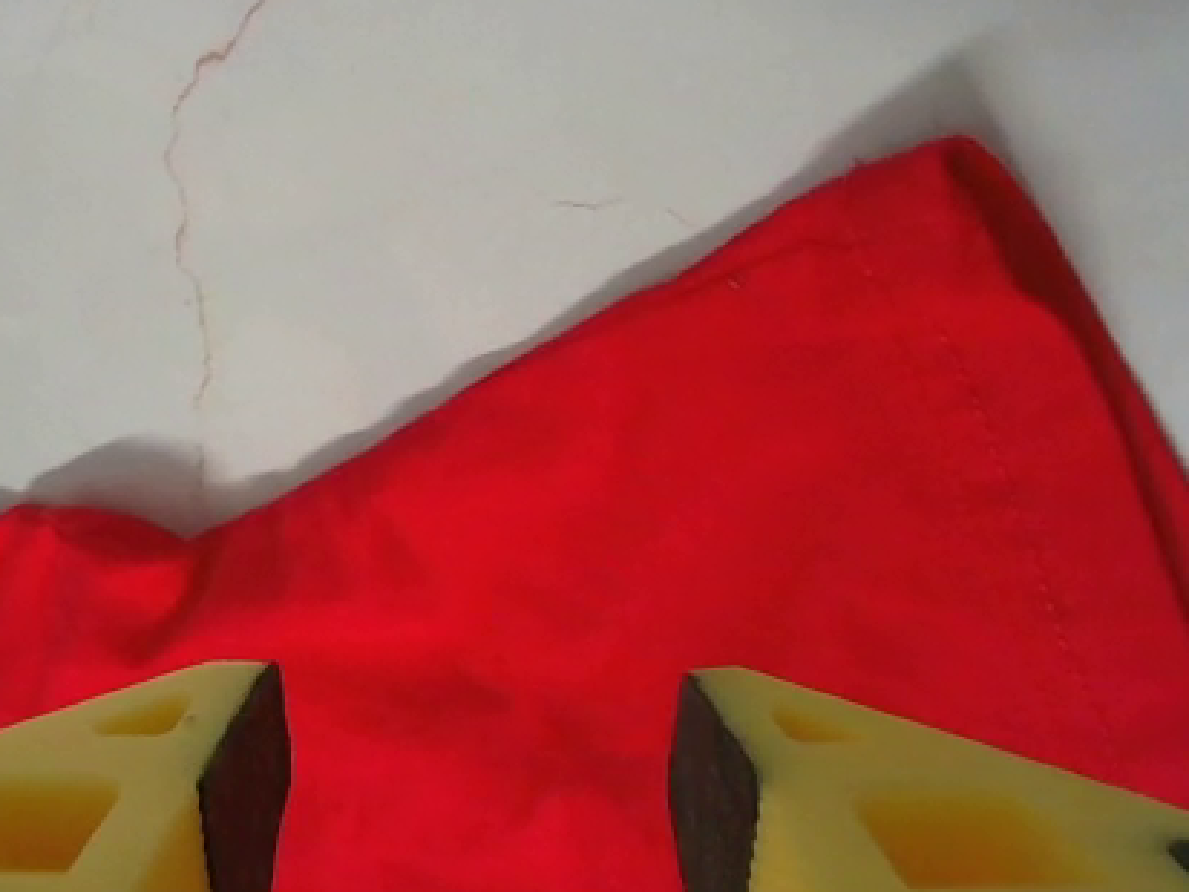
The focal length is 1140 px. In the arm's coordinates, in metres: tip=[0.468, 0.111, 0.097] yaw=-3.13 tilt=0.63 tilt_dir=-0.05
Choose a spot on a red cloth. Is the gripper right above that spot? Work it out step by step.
Red cloth: at (856, 458)
Where the gripper would land: (822, 372)
Offset right in the image ≈ 0.006 m
Offset up in the image ≈ -0.012 m
Image right, in the arm's axes = (cos(yaw), sin(yaw)) = (cos(-3.13), sin(-3.13)) = (-1.000, -0.012)
Image up, in the arm's axes = (-sin(yaw), cos(yaw)) = (0.012, -1.000)
Move = offset right × image right + offset up × image up = 0.006 × (-1.000, -0.012) + (-0.012) × (0.012, -1.000) = (-0.006, 0.012) m
Goal = tip + move = (0.468, 0.111) + (-0.006, 0.012) = (0.462, 0.123) m
Distance to move = √((-0.006)² + 0.012²) = 0.013 m
Lined up (within 0.02 m)? 0.013 < 0.02, so yes
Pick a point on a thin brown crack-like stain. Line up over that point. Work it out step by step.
Thin brown crack-like stain: at (223, 53)
Where the gripper would land: (822, 372)
Offset right in the image ≈ -0.115 m
Offset up in the image ≈ 0.027 m
Image right, in the arm's axes = (cos(yaw), sin(yaw)) = (cos(-3.13), sin(-3.13)) = (-1.000, -0.012)
Image up, in the arm's axes = (-sin(yaw), cos(yaw)) = (0.012, -1.000)
Move = offset right × image right + offset up × image up = -0.115 × (-1.000, -0.012) + 0.027 × (0.012, -1.000) = (0.115, -0.026) m
Goal = tip + move = (0.468, 0.111) + (0.115, -0.026) = (0.583, 0.085) m
Distance to move = √(0.115² + (-0.026)²) = 0.118 m
Lined up before the move (within 0.02 m)? 0.118 ≥ 0.02, so no
